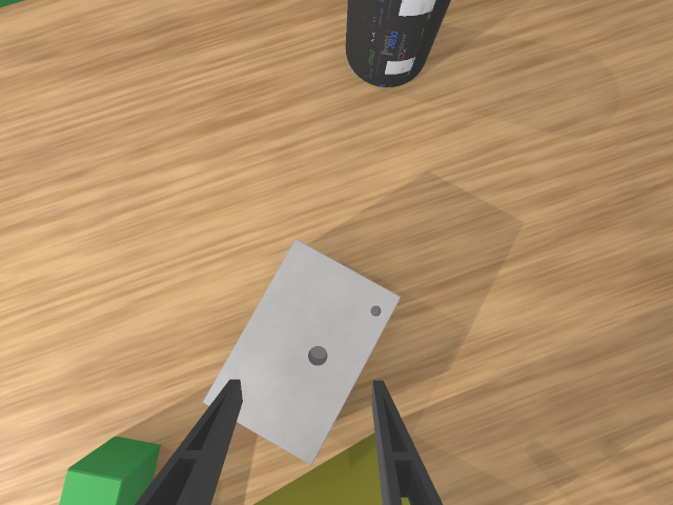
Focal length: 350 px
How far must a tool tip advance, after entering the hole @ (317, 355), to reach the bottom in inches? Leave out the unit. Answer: 0.8
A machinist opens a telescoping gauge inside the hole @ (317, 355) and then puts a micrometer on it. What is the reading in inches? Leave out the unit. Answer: 0.5
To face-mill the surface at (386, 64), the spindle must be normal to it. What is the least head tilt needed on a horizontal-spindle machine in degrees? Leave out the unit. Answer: 0
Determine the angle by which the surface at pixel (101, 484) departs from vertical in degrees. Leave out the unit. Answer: 90
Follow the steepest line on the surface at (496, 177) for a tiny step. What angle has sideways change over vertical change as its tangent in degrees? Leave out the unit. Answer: 90
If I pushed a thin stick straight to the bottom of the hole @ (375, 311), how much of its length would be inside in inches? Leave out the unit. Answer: 0.4
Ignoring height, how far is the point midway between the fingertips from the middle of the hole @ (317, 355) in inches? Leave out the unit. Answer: 0.3
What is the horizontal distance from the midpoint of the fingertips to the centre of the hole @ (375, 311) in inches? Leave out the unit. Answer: 1.6
